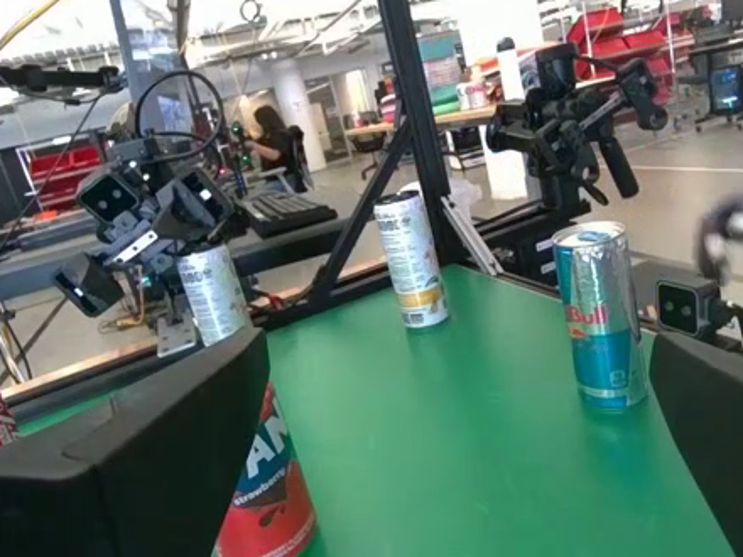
Scanning this photo from bottom to top, which of the white canned beverage at pixel (206,267) or the red canned beverage at pixel (269,524) do you reach last?

the white canned beverage

From the camera's view, which side of the gripper is the white canned beverage at pixel (206,267) on, right or left?

left

Assuming x increases rightward, does the white canned beverage at pixel (206,267) have a larger x-coordinate than the image's centre pixel?

no

Is it correct to say that the white canned beverage at pixel (206,267) sits nearer to the camera than the red canned beverage at pixel (269,524)?

no

